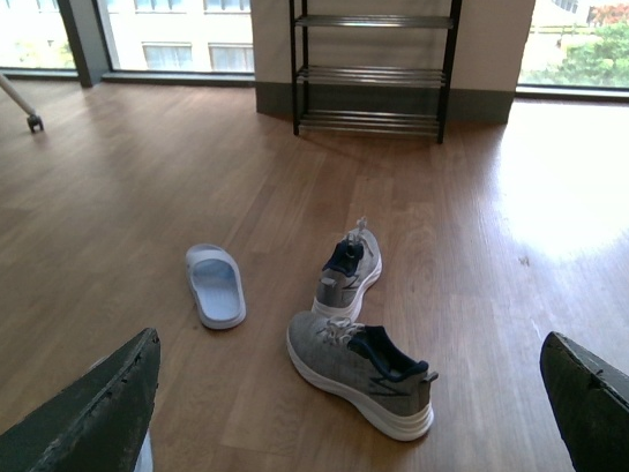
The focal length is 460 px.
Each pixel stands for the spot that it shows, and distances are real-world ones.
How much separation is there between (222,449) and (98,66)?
2.03 metres

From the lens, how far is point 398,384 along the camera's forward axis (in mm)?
595

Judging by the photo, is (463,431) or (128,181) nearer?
(463,431)

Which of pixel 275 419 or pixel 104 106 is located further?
pixel 104 106

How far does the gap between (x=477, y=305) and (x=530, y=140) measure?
91.4cm

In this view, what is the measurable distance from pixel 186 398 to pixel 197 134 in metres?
1.10

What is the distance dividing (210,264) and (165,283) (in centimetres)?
10.0

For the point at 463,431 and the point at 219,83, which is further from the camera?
the point at 219,83

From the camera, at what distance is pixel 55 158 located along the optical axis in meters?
1.42

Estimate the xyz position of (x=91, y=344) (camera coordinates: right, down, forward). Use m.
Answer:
(-0.373, 0.182, 0.763)

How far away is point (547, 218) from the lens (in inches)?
43.55

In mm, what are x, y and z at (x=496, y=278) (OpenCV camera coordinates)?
(361, 85, 908)

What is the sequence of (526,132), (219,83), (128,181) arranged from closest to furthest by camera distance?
(128,181)
(526,132)
(219,83)

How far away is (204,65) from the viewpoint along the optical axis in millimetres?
2152

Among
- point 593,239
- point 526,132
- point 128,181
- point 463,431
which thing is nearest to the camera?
point 463,431

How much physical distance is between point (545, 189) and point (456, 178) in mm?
233

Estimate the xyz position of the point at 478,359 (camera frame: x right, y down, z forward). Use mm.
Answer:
(262, 198, 731)

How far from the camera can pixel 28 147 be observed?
4.917ft

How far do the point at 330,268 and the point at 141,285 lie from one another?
38.8 centimetres

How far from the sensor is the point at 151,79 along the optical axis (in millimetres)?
2096

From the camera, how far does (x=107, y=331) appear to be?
788 millimetres

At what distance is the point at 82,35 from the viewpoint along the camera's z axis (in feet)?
6.56

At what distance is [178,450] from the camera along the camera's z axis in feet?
1.99
